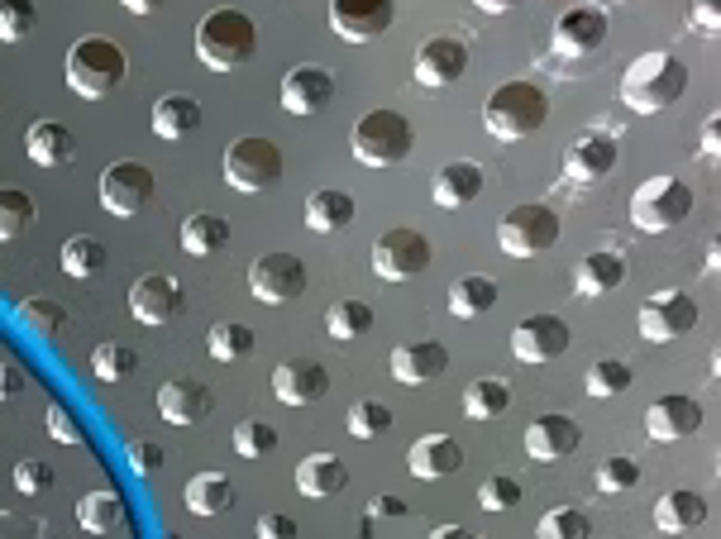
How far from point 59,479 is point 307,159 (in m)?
0.073

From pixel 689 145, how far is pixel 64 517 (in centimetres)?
12.2

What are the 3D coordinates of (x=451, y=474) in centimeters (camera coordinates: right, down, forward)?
(1.6, 3.6, 25.4)

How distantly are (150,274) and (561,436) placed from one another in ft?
0.255

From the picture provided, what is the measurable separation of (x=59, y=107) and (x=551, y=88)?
0.074 meters

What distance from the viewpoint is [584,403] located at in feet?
0.818

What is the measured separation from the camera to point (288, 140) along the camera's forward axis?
0.224 m

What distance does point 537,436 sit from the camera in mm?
255

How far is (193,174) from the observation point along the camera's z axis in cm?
22.5

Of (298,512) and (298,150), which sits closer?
(298,150)

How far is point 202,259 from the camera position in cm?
23.2

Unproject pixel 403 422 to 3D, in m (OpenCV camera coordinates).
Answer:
(0.007, 0.026, 0.248)

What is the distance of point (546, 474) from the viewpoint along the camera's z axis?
255mm

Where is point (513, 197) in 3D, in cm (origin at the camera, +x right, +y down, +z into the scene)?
(2.4, -1.1, 23.1)

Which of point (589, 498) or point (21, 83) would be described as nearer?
point (21, 83)

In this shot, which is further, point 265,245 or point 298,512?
point 298,512

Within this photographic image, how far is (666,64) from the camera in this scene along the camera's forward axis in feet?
0.751

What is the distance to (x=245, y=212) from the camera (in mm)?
229

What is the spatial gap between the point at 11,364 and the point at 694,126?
0.115 metres

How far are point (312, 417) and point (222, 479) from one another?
0.021 meters

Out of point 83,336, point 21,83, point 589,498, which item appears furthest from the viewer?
point 589,498

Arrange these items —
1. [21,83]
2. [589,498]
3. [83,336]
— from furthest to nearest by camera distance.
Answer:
[589,498] > [83,336] > [21,83]

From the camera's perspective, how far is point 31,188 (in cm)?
22.4
